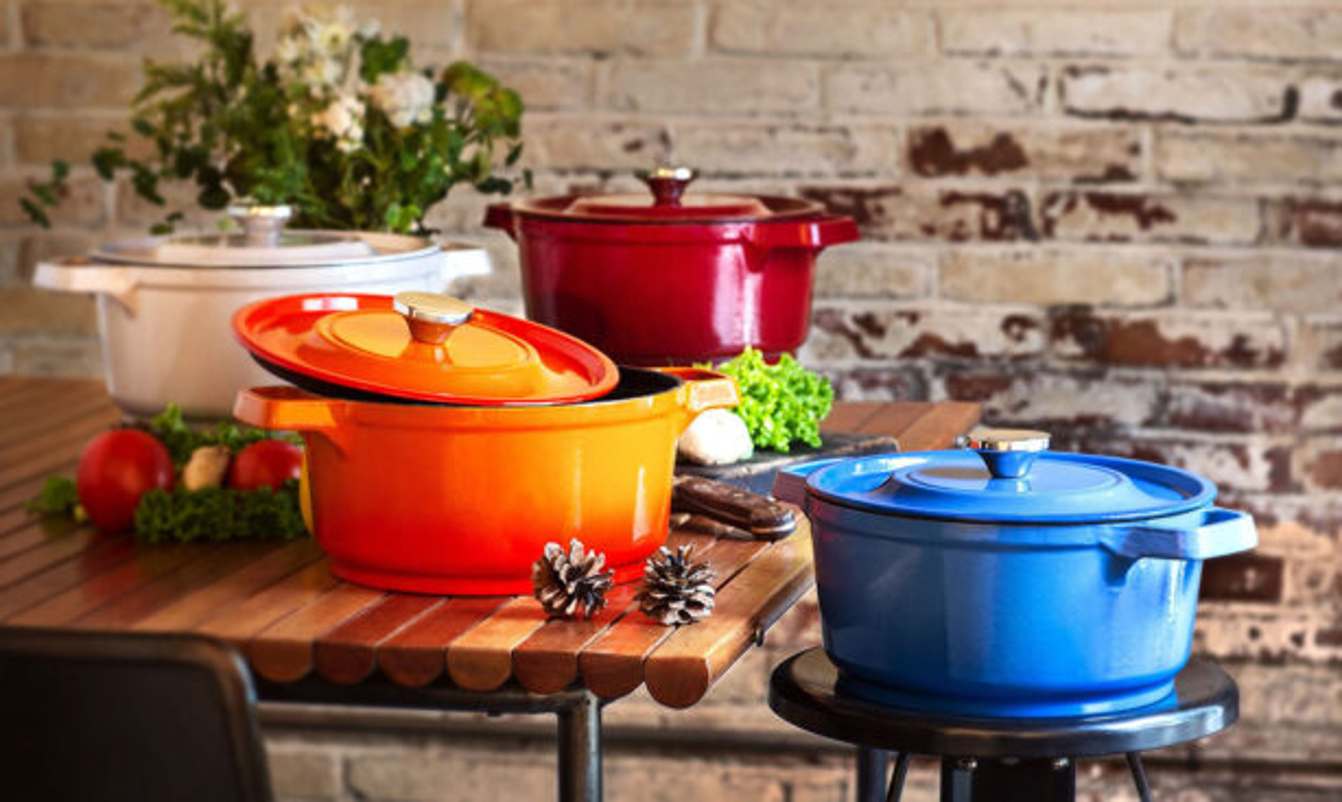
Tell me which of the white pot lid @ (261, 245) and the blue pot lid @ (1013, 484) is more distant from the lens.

the white pot lid

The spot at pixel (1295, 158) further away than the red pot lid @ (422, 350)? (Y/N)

Y

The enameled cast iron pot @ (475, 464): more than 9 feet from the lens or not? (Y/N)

N

